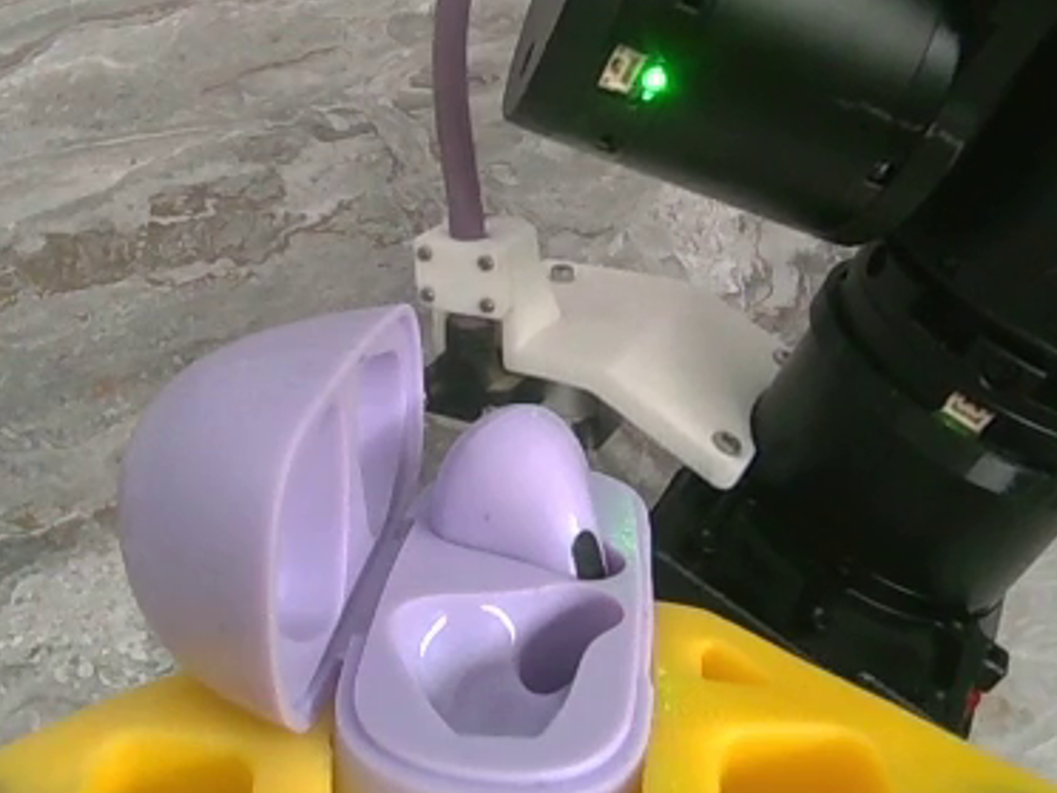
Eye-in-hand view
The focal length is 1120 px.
Q1. The lilac earbud is how far from the camera?
A: 4 centimeters
B: 2 centimeters
C: 9 centimeters
D: 1 centimeter
A1. C

Q2. Compute the depth of the lilac case in camera coordinates.
A: 5 centimeters
B: 8 centimeters
A2. B

Q3. How far from the camera would you say the lid is?
A: 7 centimeters
B: 4 centimeters
C: 1 centimeter
D: 2 centimeters
A3. A

